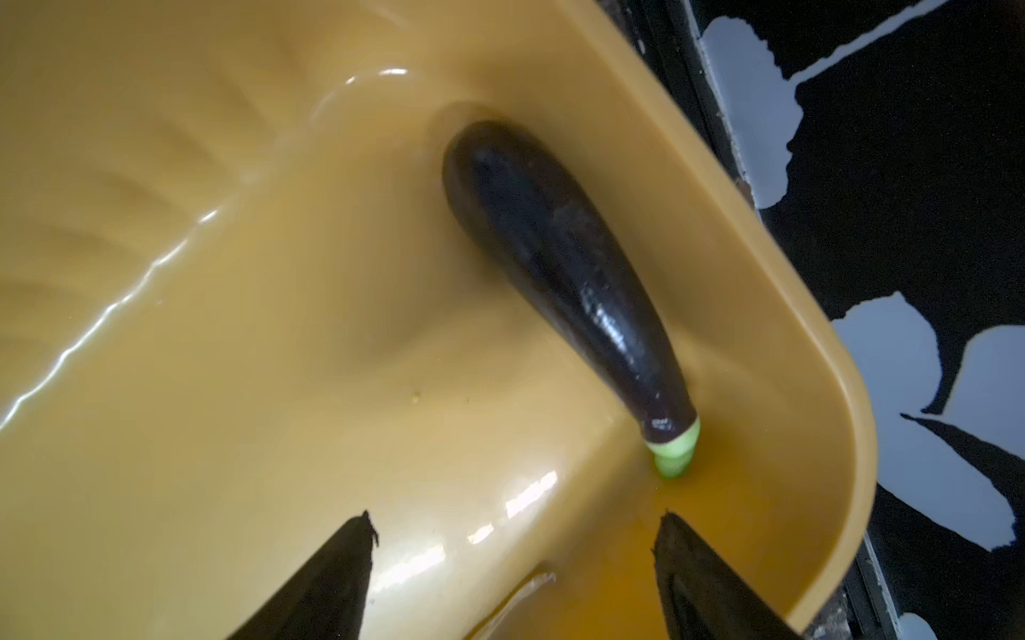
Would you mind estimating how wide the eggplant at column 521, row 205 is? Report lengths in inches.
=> 1.4 in
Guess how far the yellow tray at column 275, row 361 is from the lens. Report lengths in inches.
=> 5.6 in
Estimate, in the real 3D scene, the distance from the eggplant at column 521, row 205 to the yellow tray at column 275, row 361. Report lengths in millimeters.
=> 111 mm
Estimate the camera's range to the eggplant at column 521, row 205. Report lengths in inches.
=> 4.8 in
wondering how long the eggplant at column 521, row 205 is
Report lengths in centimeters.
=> 14.0 cm
